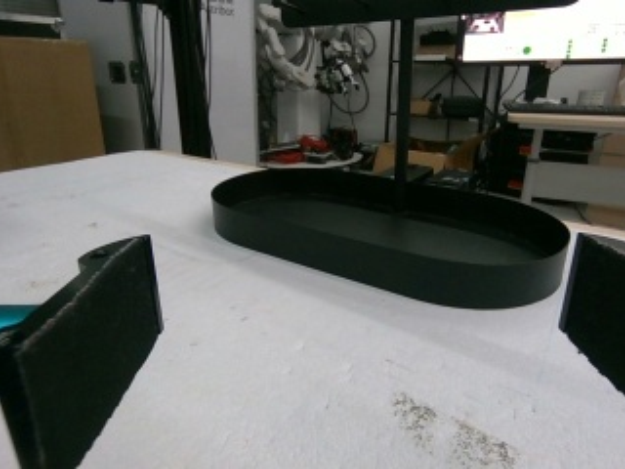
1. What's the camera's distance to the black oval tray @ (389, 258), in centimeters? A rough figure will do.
The black oval tray @ (389, 258) sits about 26 cm away.
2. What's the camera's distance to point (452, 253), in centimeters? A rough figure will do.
Point (452, 253) sits about 33 cm away.
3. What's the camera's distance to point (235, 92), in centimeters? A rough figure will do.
Point (235, 92) sits about 262 cm away.
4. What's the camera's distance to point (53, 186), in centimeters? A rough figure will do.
Point (53, 186) sits about 51 cm away.
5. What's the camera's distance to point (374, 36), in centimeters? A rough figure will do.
Point (374, 36) sits about 337 cm away.
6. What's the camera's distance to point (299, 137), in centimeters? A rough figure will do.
Point (299, 137) sits about 333 cm away.
